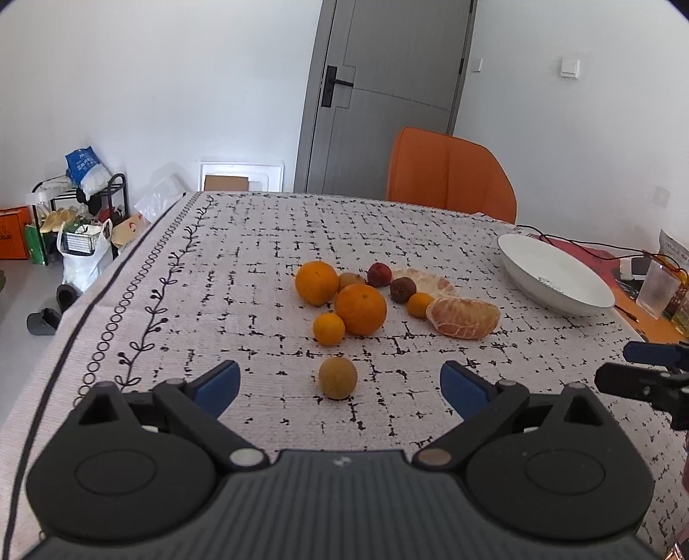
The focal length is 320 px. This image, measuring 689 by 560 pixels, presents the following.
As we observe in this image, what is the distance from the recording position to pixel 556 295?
32.4cm

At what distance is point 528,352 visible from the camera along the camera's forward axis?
0.273 metres

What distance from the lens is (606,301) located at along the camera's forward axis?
0.339 metres

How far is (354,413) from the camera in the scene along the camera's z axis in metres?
0.195

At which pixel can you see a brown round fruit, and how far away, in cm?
(338,378), 20.0 cm

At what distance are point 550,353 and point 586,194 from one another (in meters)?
0.977

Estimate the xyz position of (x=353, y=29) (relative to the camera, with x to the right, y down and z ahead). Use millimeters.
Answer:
(58, -1378, 1301)

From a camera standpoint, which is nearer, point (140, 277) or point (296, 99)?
point (140, 277)

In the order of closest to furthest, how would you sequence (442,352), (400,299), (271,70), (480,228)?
(442,352) < (400,299) < (480,228) < (271,70)

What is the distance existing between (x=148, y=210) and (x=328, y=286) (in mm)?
1556

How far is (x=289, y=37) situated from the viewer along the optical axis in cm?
127.8

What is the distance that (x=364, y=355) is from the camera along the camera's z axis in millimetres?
243

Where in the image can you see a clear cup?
(657, 290)

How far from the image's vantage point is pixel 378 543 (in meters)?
0.038

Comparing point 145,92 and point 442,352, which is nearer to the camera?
point 442,352

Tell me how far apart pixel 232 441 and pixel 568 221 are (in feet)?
4.227

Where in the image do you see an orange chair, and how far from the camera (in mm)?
[450, 175], 900 mm

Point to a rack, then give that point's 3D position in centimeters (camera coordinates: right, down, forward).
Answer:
(125, 195), at (-126.0, -53.7, 149.4)

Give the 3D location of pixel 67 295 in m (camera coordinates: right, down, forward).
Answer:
(-1.403, 0.036, 1.189)

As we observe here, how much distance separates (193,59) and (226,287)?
5.483 ft

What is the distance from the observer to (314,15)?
48.20 inches
